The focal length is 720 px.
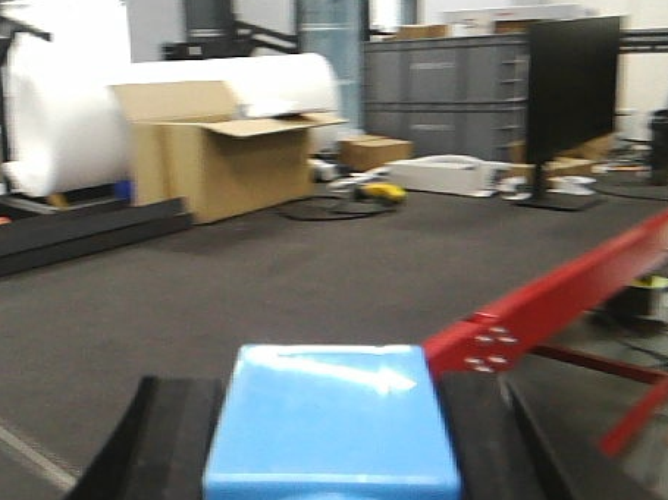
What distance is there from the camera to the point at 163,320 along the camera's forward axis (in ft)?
3.986

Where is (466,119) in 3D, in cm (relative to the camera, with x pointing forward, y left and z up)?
(247.6, -44.7, 44.4)

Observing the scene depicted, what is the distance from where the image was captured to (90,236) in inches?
64.29

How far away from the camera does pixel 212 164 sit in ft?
6.031

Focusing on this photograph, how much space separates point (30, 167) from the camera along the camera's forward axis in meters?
2.087

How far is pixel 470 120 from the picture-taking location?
246.8cm

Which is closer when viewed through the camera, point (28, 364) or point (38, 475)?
point (38, 475)

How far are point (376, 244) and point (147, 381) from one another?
149.7cm

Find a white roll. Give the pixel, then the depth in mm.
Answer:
[63,122], 1931 mm

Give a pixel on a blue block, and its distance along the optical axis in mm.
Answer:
(334, 446), 98 mm

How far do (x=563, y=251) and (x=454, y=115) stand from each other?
45.38 inches

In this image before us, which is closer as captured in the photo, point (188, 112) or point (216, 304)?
point (216, 304)

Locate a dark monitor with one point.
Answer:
(568, 84)

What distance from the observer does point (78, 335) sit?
3.798 feet

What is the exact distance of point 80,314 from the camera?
126.0 centimetres

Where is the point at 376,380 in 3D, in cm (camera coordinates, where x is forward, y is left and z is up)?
(11.5, -0.7, -2.0)

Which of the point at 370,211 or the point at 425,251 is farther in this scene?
the point at 370,211

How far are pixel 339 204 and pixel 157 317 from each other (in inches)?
34.73

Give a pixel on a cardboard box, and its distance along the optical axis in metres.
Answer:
[225, 151], 1.861 metres

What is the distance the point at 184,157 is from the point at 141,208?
191mm

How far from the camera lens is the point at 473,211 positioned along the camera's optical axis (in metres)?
1.842
